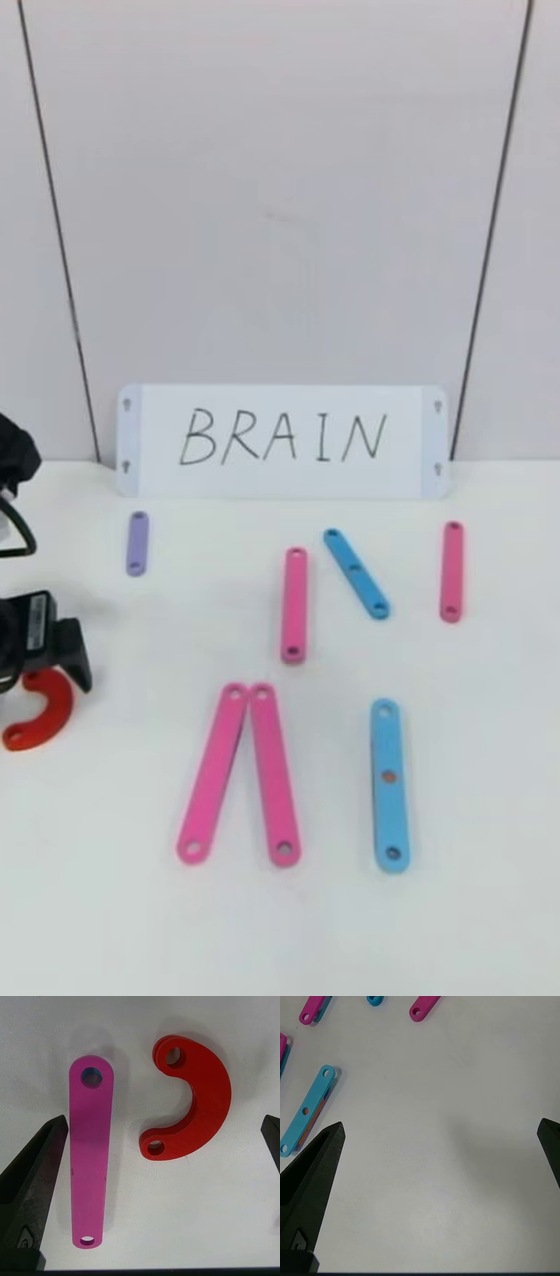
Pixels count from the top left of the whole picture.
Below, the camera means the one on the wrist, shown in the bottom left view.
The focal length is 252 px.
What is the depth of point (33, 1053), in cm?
11.2
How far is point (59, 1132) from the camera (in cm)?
11.6
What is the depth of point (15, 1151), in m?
0.14
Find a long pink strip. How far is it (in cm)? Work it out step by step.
Position in the image: (89, 1152)
Endpoints: (70, 1152), (108, 1152)
Size in the image = 108 - 70 = 38 px
Actual size ≈ 2.0 cm
Distance from the camera = focal length * actual size / size in the image = 252 * 2.0 / 38 = 13.3 cm
